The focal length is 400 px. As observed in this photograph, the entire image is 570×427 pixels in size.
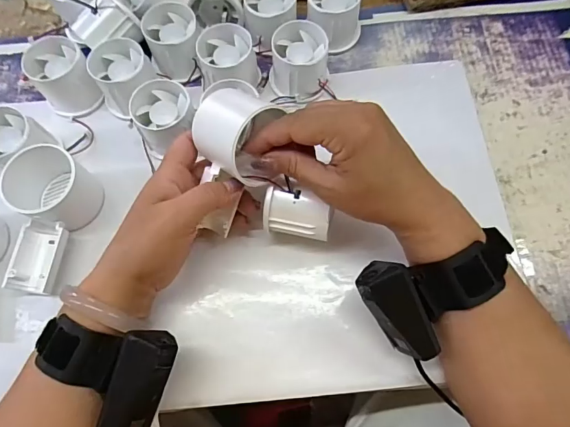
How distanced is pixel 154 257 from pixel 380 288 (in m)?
0.150

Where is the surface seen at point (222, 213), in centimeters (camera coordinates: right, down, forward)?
(-5.0, 0.0, 32.5)

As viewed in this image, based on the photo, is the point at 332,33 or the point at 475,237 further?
the point at 332,33

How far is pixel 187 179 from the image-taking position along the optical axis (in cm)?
30.0

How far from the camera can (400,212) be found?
0.839 feet

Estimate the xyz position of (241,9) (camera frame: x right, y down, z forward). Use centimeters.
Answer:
(-4.2, -19.7, 38.7)

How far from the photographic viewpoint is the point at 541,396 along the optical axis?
0.242 meters

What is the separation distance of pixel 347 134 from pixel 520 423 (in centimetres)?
20.8

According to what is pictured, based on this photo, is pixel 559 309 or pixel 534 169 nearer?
pixel 559 309

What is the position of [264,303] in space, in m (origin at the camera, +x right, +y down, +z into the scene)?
(-0.017, 0.074, 0.331)

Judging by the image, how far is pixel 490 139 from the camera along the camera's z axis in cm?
37.3

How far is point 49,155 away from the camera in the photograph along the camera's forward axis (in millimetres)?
363

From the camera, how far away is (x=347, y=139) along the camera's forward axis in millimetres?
243

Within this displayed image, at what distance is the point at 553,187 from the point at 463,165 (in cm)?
7.8

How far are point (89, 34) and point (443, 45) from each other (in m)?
0.343

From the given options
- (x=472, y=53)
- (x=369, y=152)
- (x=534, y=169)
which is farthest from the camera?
(x=472, y=53)

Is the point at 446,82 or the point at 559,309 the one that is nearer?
the point at 559,309

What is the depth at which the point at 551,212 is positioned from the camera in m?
0.350

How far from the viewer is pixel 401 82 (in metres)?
0.397

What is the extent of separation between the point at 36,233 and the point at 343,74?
1.029 feet

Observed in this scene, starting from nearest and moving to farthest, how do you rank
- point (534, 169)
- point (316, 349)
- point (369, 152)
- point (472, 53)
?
point (369, 152), point (316, 349), point (534, 169), point (472, 53)

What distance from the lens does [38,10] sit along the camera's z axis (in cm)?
44.3

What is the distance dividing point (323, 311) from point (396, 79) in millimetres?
238
